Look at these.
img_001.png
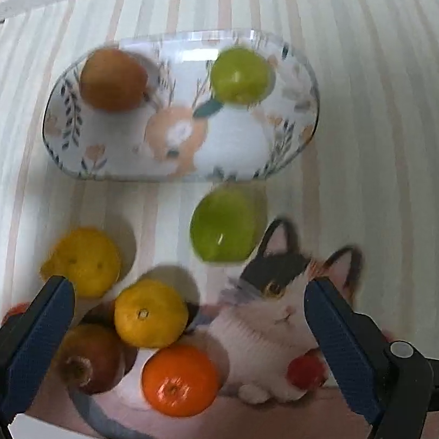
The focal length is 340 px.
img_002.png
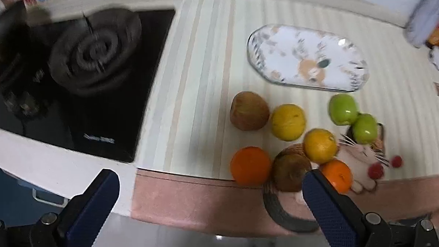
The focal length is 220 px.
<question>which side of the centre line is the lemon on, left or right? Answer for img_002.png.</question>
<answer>right</answer>
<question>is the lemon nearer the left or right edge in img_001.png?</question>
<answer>left</answer>
